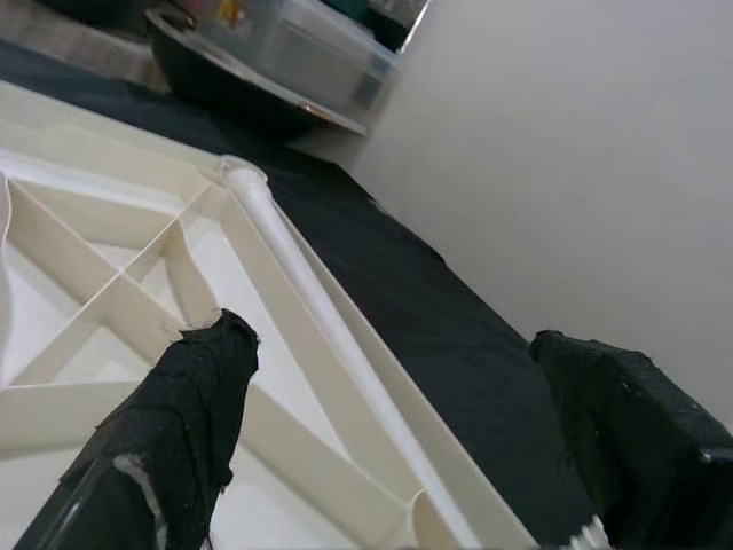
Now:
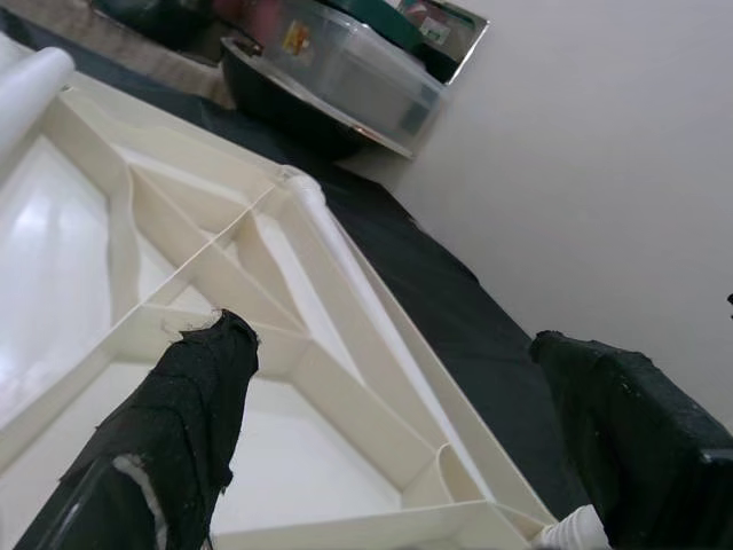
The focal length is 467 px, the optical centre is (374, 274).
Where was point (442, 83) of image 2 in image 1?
[393, 51]
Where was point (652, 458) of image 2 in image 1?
on the gripper
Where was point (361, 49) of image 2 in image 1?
[302, 19]
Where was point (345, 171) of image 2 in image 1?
[297, 152]
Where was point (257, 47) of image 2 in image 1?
[190, 20]
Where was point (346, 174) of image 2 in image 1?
[298, 156]
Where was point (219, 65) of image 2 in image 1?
[148, 43]
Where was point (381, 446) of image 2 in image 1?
[344, 500]
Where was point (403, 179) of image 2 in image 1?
[360, 157]
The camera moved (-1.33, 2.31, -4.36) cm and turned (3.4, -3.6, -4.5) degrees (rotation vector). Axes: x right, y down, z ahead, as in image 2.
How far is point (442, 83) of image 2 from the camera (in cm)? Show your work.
In image 1: (393, 51)
Lens distortion: small
Without the rotation = (393, 51) rotated by (-3.4, 3.6, 4.5) degrees = (438, 86)
Disparity in x = 438 - 442 = -4 px, too small to triangulate
Depth by eye ≈ 89.5 cm
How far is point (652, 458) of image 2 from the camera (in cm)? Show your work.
In image 1: it moves with the camera, so can't triangulate
Depth by eye ≈ 6.8 cm
